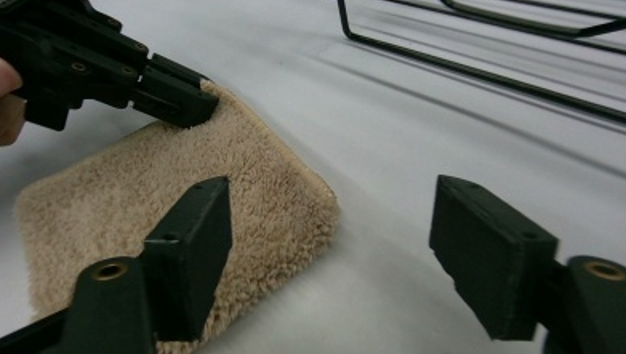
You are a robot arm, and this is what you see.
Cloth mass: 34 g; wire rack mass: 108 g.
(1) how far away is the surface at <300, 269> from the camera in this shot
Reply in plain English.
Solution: 14.5 centimeters from the camera.
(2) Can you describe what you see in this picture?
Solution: A black gripper at the upper left is holding the corner of a fuzzy tan cloth on a white surface, with my own dark gripper fingers in front and a black wire rack at the upper right.
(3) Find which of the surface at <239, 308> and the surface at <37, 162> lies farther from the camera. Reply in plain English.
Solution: the surface at <37, 162>
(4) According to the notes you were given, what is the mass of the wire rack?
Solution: 108 g
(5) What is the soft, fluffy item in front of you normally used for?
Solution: It is normally used for wiping or drying things.
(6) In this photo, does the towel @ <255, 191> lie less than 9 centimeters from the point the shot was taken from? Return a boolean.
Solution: false
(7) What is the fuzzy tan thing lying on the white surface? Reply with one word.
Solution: Towel
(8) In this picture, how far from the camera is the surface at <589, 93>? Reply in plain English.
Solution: Its depth is about 16.5 centimeters.
